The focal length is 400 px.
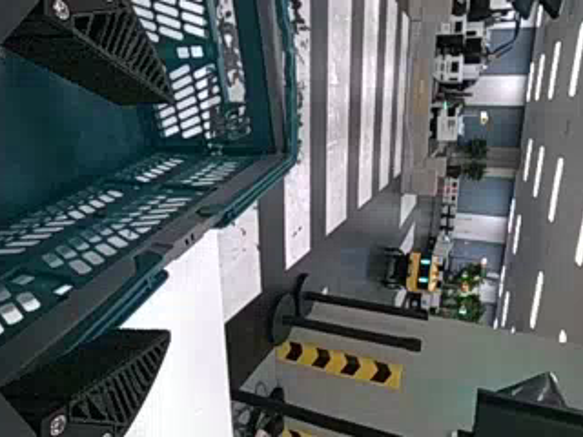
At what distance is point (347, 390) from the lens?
2.45m

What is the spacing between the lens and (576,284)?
17.437 feet

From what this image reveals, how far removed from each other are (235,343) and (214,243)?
5.610ft

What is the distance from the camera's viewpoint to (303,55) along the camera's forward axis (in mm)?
2448

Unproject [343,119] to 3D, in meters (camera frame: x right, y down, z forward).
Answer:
(0.438, -0.832, 3.281)

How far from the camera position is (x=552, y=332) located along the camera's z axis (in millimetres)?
6225

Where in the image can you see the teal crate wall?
(59, 124)

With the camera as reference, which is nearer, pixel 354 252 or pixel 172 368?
pixel 172 368

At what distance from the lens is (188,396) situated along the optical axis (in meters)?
0.51

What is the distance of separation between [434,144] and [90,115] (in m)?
9.49

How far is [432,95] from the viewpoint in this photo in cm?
837.7

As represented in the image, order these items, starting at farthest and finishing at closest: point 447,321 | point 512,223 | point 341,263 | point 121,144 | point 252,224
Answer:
point 512,223 → point 341,263 → point 447,321 → point 252,224 → point 121,144

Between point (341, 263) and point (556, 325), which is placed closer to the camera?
point (341, 263)

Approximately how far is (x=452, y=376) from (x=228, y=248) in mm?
1507

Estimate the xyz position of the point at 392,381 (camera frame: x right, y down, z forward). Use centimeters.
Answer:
(58.3, 94.0, 223.6)

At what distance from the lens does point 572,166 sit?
20.458ft

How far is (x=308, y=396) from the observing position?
257.3cm

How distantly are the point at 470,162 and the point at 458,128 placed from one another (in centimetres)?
498.0
